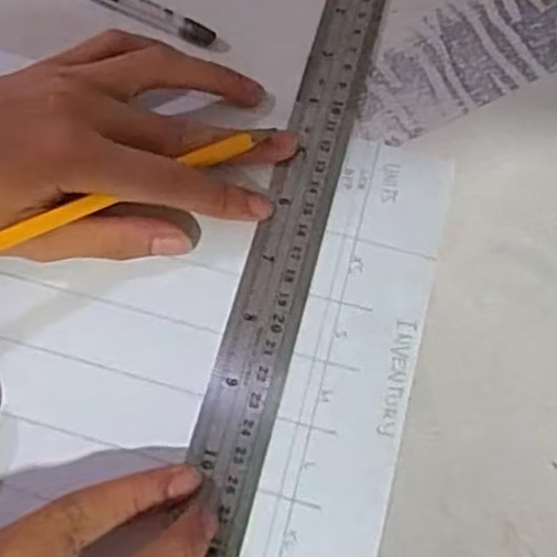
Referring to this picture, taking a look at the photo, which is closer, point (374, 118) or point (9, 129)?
point (9, 129)

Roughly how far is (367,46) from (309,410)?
164mm

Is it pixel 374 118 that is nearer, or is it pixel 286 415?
pixel 286 415

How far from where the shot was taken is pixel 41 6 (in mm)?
341

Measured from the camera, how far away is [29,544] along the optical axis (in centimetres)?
25.0

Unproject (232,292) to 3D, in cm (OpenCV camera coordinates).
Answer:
(-1.8, 0.5, 30.1)

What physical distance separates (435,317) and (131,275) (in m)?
0.122

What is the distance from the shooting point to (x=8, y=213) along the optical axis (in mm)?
282

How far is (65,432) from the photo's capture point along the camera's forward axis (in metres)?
0.289

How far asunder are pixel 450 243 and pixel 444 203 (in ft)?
0.061

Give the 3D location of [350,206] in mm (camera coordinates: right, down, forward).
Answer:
(30, -31, 310)

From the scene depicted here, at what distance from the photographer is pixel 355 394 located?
289mm

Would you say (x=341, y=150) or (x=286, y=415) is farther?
(x=341, y=150)

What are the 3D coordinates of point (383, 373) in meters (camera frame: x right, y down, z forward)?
(0.040, 0.035, 0.291)

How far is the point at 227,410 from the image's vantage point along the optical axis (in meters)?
0.288

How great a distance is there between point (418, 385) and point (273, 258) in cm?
7.4

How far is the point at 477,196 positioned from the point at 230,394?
129mm

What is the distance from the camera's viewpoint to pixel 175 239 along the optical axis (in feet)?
0.975

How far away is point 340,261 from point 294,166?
0.151 ft

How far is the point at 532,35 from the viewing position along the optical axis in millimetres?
334

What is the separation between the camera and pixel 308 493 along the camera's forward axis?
0.280m
